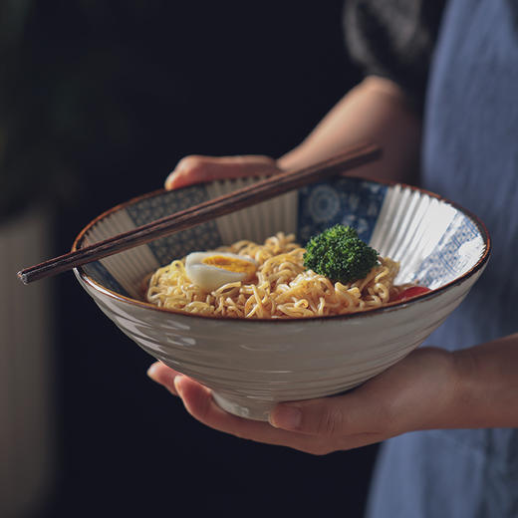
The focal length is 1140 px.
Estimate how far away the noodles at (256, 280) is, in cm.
57.2
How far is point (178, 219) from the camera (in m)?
0.603
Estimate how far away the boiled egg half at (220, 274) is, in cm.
59.5
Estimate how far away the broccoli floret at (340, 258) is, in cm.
58.0
